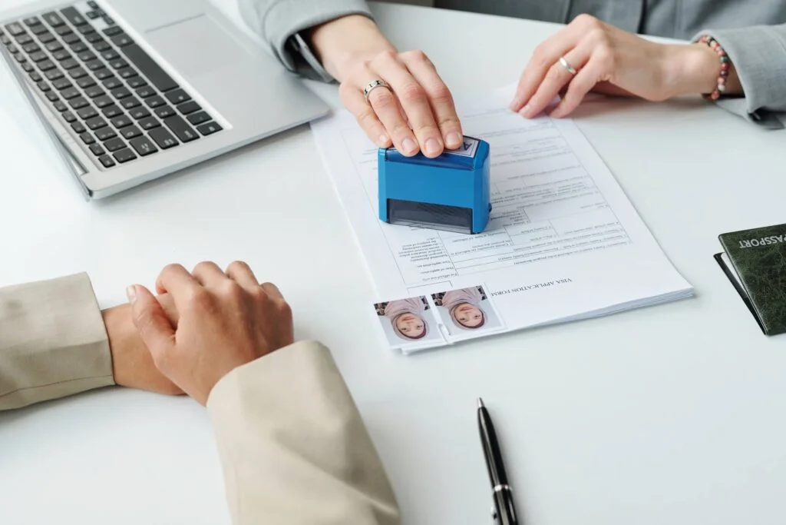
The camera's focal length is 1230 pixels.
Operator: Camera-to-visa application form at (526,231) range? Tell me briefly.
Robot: It's 87.8 centimeters away.
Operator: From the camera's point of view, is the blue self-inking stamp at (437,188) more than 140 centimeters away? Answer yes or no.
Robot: no
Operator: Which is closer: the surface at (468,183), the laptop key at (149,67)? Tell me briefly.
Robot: That's the surface at (468,183).
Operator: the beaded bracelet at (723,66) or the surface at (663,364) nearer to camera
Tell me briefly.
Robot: The surface at (663,364) is the nearer one.
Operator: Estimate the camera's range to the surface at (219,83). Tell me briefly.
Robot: Around 97.6 centimeters.
